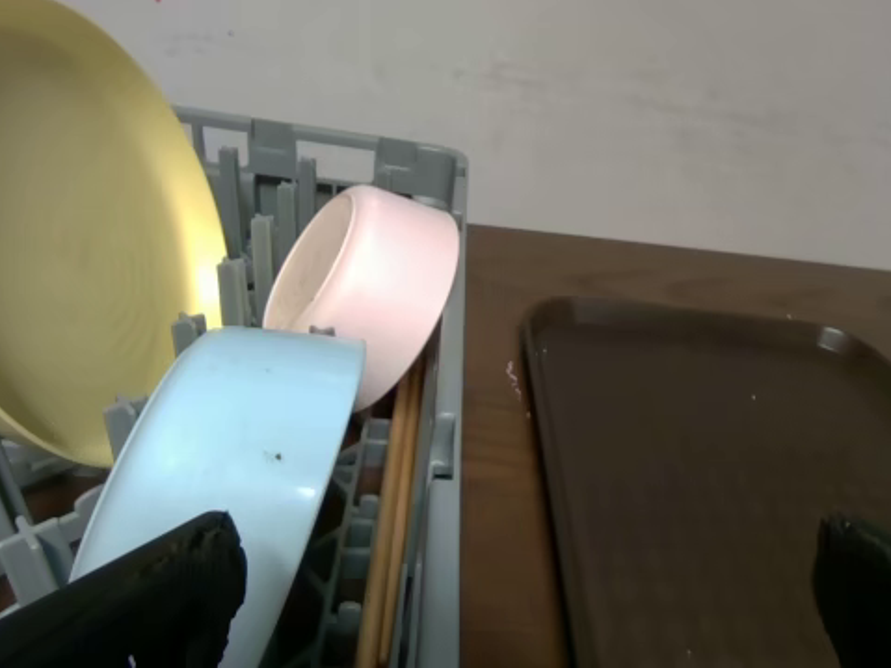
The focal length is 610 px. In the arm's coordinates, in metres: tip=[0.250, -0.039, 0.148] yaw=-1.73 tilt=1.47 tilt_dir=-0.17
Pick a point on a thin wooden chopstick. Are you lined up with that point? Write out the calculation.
Thin wooden chopstick: at (376, 581)
Spot straight below the gripper: below the picture
Offset right in the picture ≈ -0.034 m
Offset up in the picture ≈ 0.087 m
Picture right, in the arm's axes = (cos(yaw), sin(yaw)) = (cos(-1.73), sin(-1.73)) = (-0.159, -0.987)
Picture up, in the arm's axes = (-sin(yaw), cos(yaw)) = (0.987, -0.159)
Move = offset right × picture right + offset up × picture up = -0.034 × (-0.159, -0.987) + 0.087 × (0.987, -0.159) = (0.091, 0.020) m
Target = tip + move = (0.250, -0.039) + (0.091, 0.020) = (0.341, -0.019) m
Length of the move = √(0.091² + 0.020²) = 0.093 m
Lined up (within 0.02 m)? 0.093 ≥ 0.02, so no
